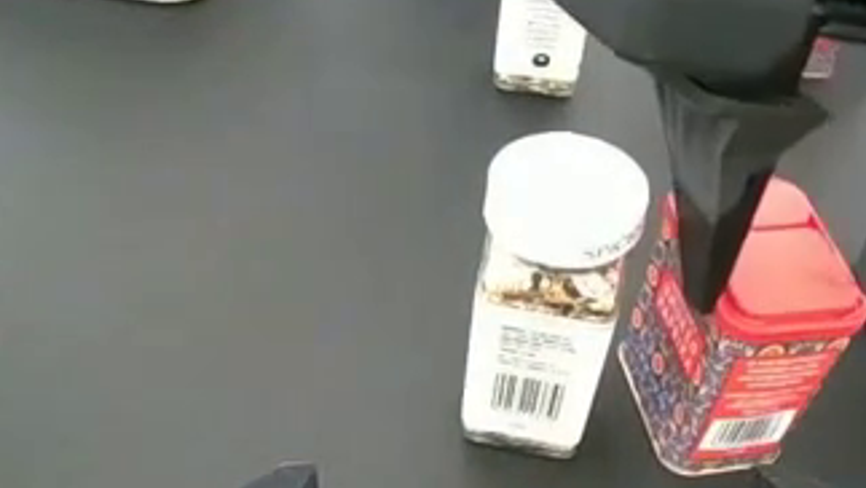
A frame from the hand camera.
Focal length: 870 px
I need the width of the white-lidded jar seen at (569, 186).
Around 41 millimetres.
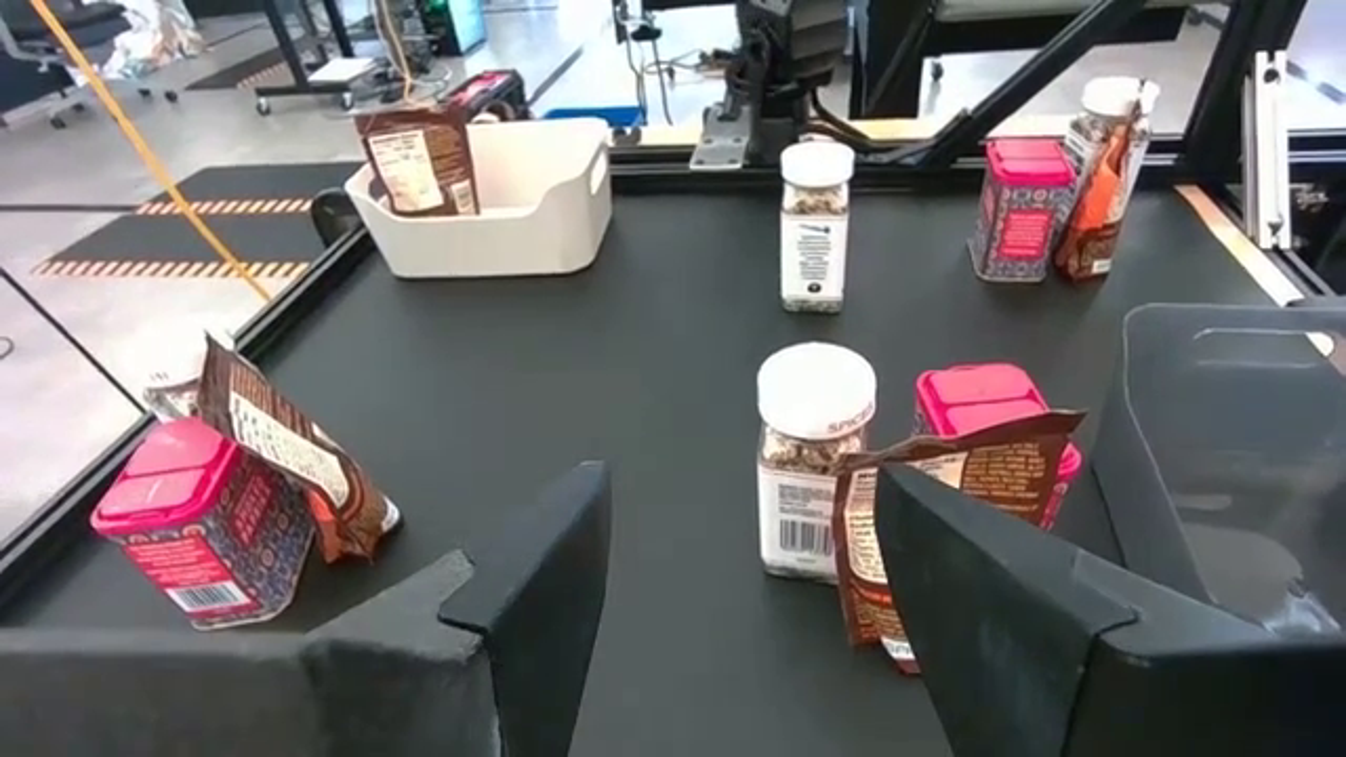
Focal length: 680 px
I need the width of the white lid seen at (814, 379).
Around 44 millimetres.
